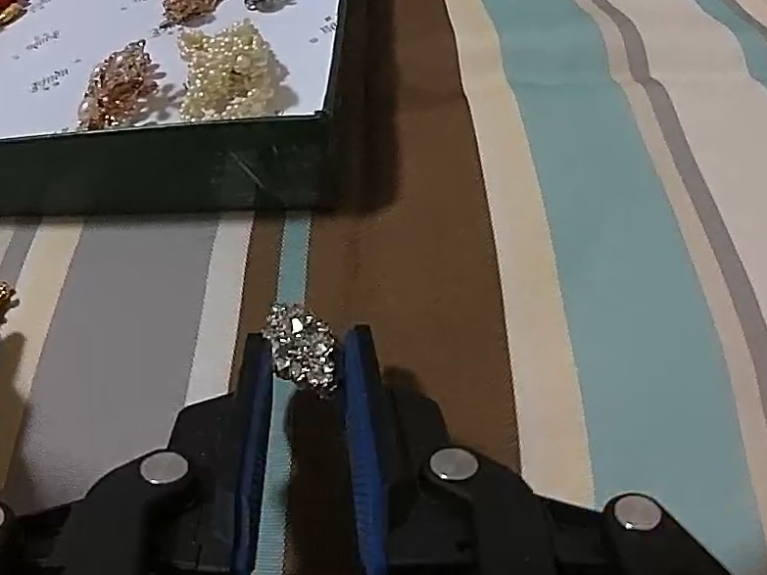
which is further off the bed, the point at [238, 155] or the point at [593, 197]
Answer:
the point at [238, 155]
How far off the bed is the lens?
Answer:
12.9cm
